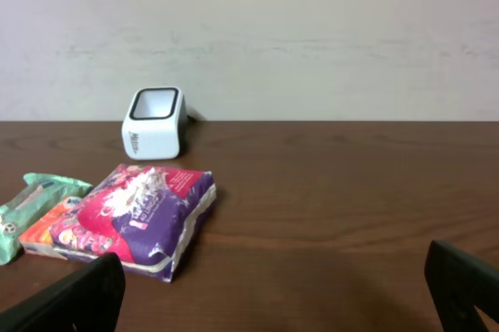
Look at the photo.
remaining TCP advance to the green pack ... 0.184 m
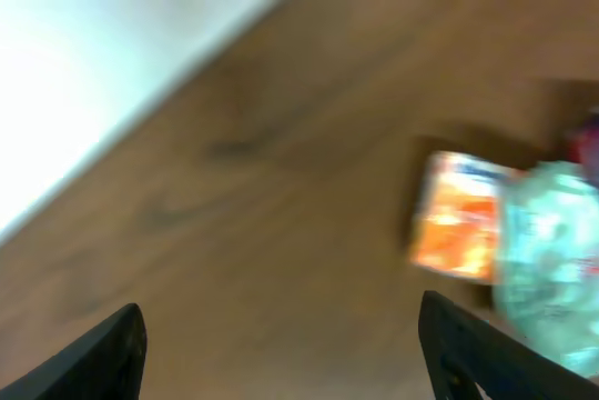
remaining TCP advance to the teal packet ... 0.080 m
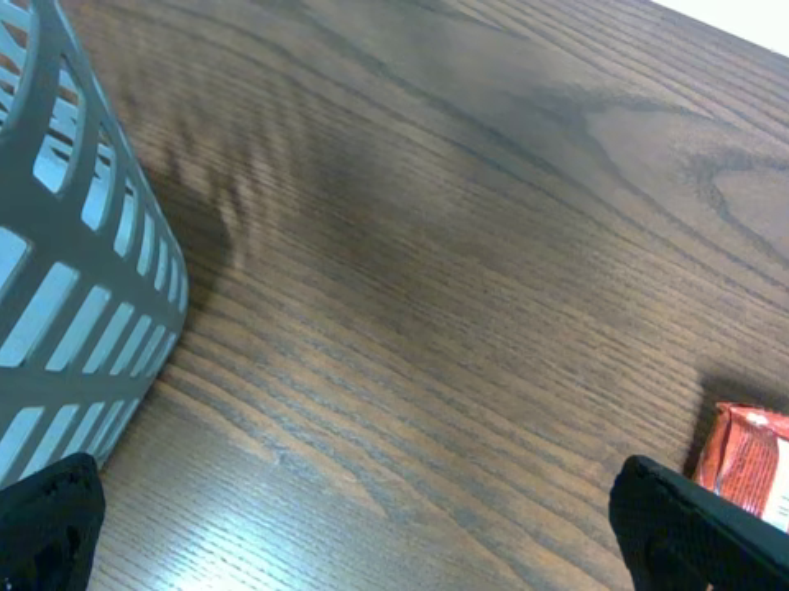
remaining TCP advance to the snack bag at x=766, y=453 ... 0.117 m
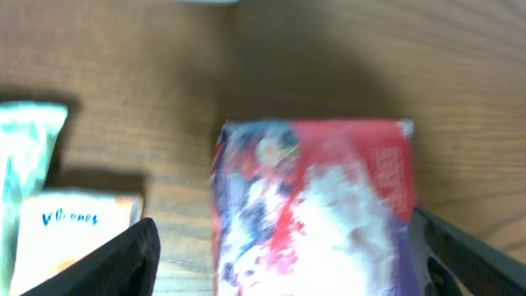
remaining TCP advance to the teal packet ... 0.067 m
